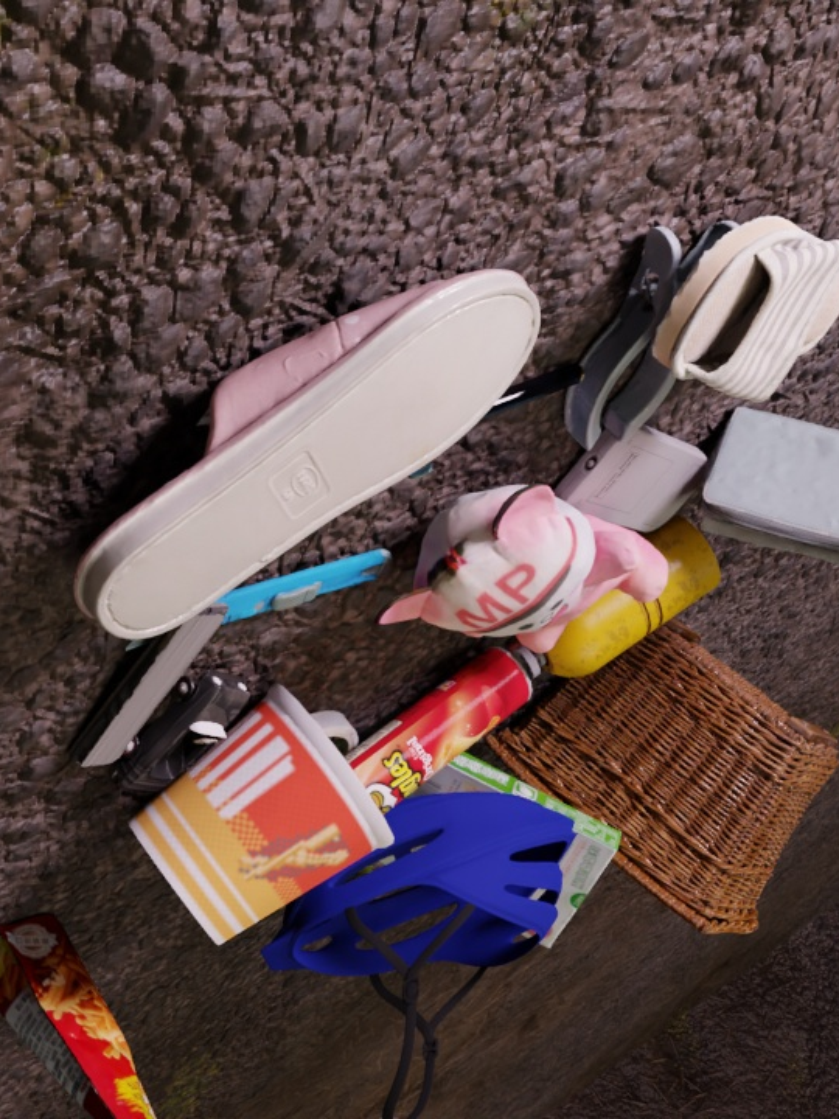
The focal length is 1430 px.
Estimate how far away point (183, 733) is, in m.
0.832
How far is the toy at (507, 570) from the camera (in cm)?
92.2
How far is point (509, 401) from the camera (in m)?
0.816
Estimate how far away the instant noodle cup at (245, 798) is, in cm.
88.6
